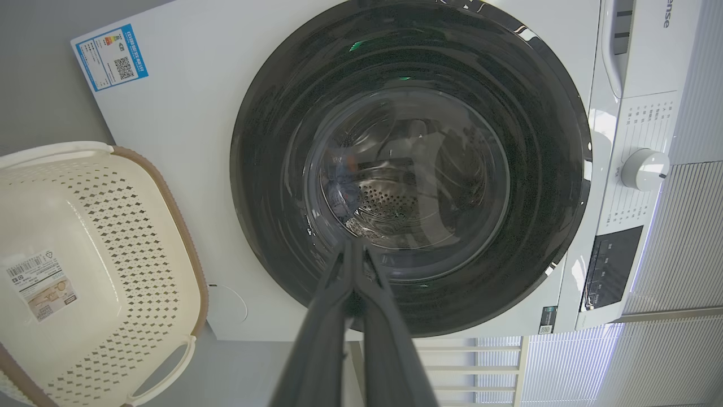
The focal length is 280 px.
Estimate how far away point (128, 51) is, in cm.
35.3
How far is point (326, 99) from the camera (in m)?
0.333
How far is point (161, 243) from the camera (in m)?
0.395
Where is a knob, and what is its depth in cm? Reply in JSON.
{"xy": [644, 169], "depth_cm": 32.2}
